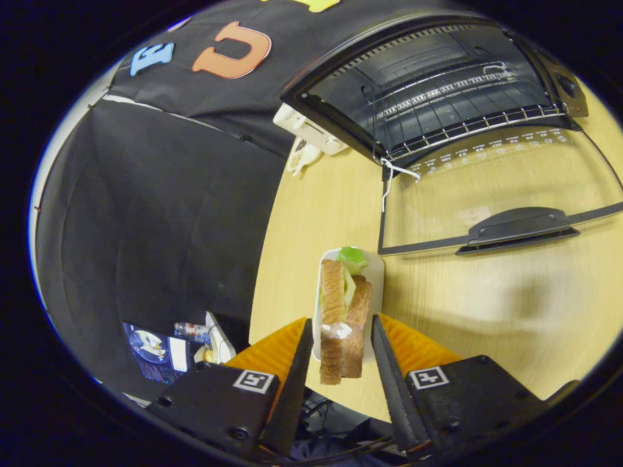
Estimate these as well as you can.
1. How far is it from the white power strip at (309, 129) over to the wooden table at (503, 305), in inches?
Best guess: 14.4 in.
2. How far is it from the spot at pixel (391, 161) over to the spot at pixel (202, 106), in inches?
Best guess: 34.6 in.
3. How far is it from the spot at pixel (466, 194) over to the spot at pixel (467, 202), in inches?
Best guess: 0.4 in.
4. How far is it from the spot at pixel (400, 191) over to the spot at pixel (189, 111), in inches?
Best guess: 38.7 in.
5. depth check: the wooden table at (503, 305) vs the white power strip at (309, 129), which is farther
The white power strip, I'd say.
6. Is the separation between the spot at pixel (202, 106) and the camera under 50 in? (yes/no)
Yes
